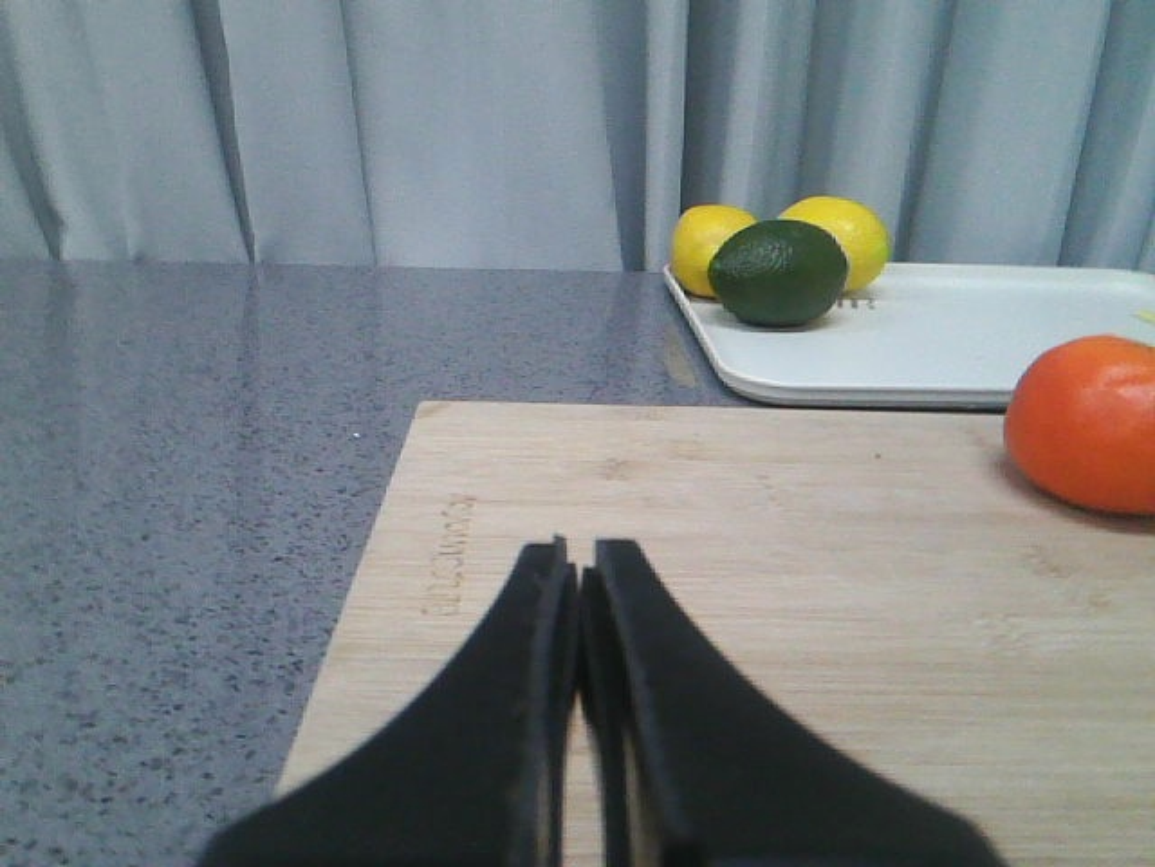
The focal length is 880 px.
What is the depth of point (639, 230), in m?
0.691
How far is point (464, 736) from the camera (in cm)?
7.2
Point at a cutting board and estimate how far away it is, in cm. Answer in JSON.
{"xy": [951, 622], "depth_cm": 24.8}
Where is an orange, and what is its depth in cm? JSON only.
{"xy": [1080, 414], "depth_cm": 29.8}
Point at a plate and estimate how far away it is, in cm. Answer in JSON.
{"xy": [935, 335], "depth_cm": 55.0}
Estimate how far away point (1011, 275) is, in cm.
68.0
